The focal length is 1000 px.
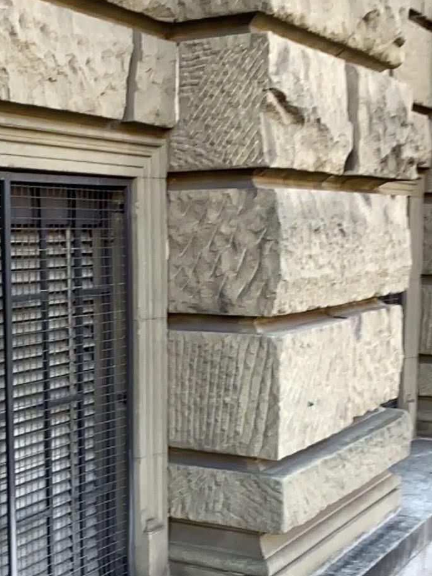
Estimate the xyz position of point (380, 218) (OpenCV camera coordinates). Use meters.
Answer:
(0.66, -0.28, 4.16)

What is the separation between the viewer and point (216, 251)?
3542 millimetres

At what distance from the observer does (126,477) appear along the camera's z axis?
11.8 ft

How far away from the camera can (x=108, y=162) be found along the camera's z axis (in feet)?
10.8

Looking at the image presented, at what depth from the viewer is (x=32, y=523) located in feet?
10.3

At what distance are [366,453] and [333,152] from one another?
1.28 m

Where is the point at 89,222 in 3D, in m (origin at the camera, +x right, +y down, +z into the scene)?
(-0.43, -0.22, 3.39)

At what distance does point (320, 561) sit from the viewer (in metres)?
3.81

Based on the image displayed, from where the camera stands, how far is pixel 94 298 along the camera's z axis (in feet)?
11.2

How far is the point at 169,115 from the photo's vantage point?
350 cm

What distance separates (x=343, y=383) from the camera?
404 centimetres

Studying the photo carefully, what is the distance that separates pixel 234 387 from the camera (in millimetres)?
3533

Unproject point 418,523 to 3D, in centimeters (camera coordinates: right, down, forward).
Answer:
(91, 107, 456)
